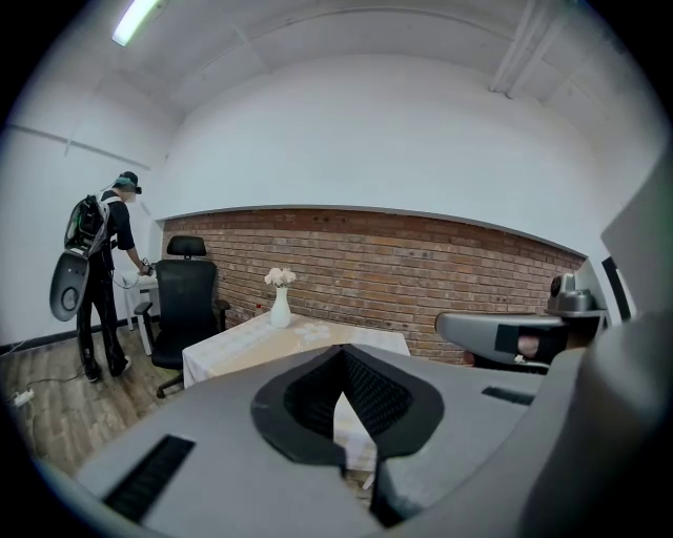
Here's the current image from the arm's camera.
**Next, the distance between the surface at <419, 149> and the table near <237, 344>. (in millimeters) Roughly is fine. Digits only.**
1364

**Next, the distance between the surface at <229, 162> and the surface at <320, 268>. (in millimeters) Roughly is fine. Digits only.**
1206

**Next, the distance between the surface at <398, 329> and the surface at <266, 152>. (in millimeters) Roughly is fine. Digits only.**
1558

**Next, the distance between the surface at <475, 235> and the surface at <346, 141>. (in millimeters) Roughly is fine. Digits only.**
1033

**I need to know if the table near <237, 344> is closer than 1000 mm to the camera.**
Yes.

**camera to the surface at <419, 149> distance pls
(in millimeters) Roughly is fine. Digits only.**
758

